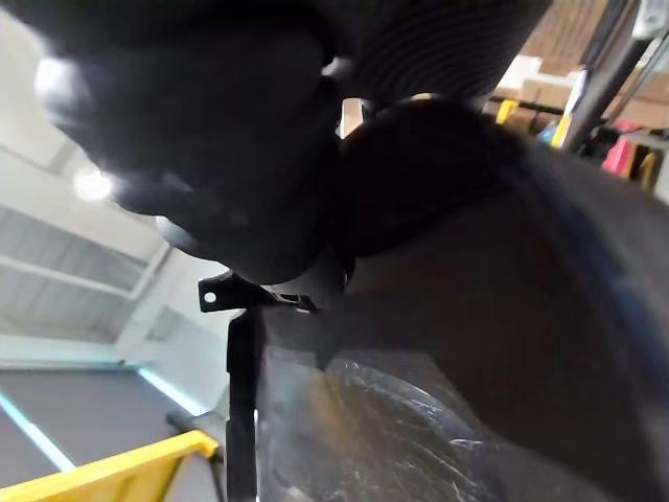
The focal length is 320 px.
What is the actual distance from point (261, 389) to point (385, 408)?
0.243ft

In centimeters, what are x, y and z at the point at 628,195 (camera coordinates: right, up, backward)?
(8.3, 1.8, -8.6)

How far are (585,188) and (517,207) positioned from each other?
0.054 feet

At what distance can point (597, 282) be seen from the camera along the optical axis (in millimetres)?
81

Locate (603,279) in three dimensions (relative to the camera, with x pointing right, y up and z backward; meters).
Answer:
(0.071, -0.005, -0.080)

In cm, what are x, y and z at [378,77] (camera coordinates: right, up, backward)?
(1.0, 3.6, -6.2)

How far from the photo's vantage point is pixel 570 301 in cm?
8.5

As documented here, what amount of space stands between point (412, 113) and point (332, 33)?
5.0cm

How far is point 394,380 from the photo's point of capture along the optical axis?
12.3 cm

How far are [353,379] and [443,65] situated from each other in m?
0.117

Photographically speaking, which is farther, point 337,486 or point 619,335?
point 337,486

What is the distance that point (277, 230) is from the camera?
7.6 cm

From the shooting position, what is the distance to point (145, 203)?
0.062 meters

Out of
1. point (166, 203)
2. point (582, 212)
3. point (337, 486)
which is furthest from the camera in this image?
point (337, 486)

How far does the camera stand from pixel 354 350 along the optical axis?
0.440 feet

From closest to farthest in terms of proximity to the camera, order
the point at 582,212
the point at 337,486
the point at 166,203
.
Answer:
the point at 166,203
the point at 582,212
the point at 337,486

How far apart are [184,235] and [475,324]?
88 mm

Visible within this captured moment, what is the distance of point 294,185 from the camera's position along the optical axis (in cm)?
6.6

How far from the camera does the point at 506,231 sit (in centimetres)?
9.6

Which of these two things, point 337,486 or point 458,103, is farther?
point 337,486

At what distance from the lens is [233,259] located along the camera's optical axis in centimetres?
8.3

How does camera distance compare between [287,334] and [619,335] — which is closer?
[619,335]

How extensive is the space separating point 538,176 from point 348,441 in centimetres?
12.9
